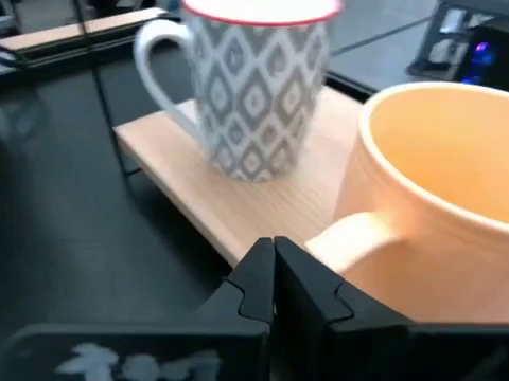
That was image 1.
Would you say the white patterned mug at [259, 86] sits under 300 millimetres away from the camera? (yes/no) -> Yes.
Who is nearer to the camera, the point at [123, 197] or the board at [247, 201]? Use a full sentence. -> For the point at [123, 197] versus the board at [247, 201], closer to the camera is the board at [247, 201].
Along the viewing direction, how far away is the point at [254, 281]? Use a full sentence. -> Relative to the camera, the point at [254, 281] sits at a depth of 75 millimetres.
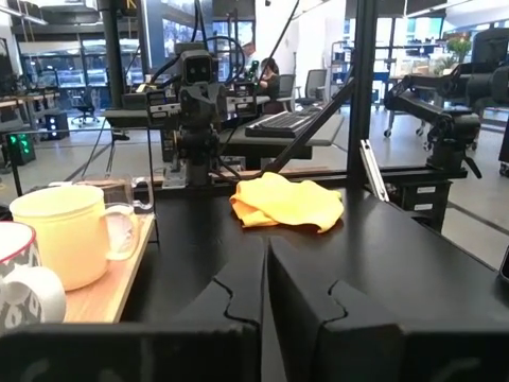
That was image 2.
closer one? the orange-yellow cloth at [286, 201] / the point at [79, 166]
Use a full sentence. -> Weighing the orange-yellow cloth at [286, 201] against the point at [79, 166] for camera distance, the nearer is the orange-yellow cloth at [286, 201].
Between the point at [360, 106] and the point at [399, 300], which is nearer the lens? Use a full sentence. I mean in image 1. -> Checking the point at [399, 300] against the point at [360, 106], the one with less depth is the point at [399, 300].
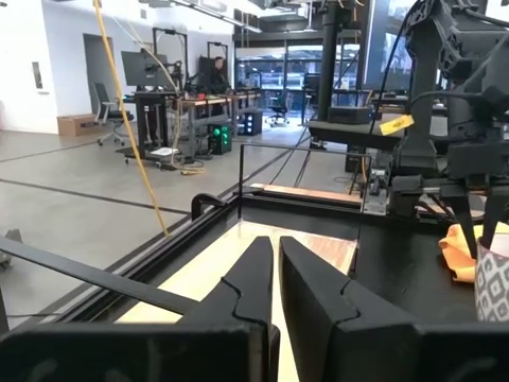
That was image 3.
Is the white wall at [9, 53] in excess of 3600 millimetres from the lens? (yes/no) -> Yes.
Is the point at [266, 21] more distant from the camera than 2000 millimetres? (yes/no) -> Yes.
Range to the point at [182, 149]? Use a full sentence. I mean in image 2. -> The distance from the camera to the point at [182, 149] comes out to 724 millimetres.
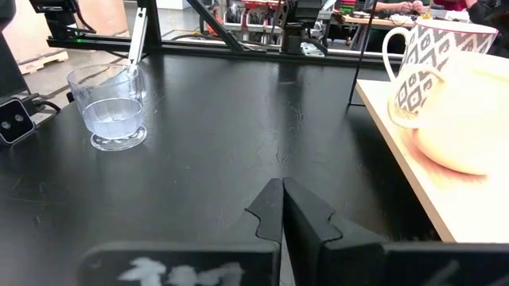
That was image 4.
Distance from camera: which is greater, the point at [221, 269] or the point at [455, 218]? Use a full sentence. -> Depth comparison of the point at [221, 269] and the point at [455, 218]: the farther is the point at [455, 218].
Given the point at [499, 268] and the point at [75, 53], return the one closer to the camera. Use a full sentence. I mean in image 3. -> Comparing the point at [499, 268] with the point at [75, 53], the nearer to the camera is the point at [499, 268].
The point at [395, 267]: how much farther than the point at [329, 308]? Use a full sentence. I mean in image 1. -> The point at [395, 267] sits deeper in the scene than the point at [329, 308], by 54 millimetres.
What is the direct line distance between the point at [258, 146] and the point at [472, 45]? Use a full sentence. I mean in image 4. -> Taking depth into account, the point at [258, 146] and the point at [472, 45] are 257 millimetres apart.
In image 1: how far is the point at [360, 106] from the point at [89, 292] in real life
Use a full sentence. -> The distance from the point at [89, 292] to the point at [360, 106] is 260 millimetres.
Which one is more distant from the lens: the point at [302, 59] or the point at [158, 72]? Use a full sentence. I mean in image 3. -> Ranking the point at [302, 59] and the point at [158, 72] by depth, the farther comes out as the point at [302, 59].
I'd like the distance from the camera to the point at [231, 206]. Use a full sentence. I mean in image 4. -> The image puts the point at [231, 206] at a depth of 251 millimetres.
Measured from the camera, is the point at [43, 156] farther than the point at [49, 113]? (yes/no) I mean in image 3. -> No.
